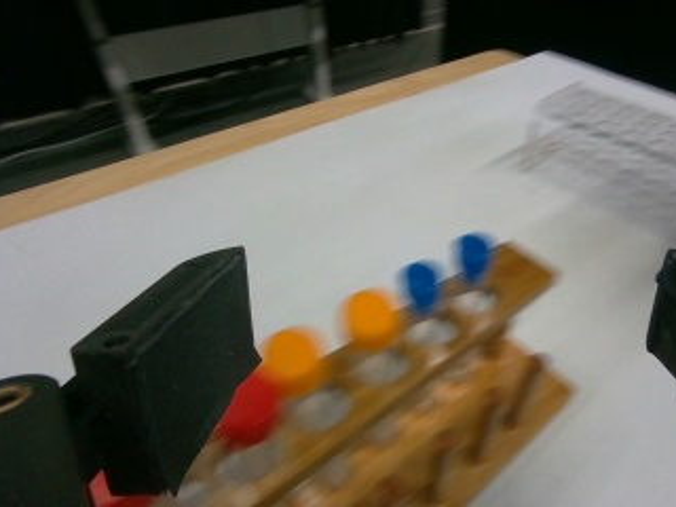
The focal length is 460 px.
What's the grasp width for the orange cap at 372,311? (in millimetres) Approximately 18 millimetres.
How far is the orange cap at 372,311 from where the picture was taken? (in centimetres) Close to 16.0 centimetres.
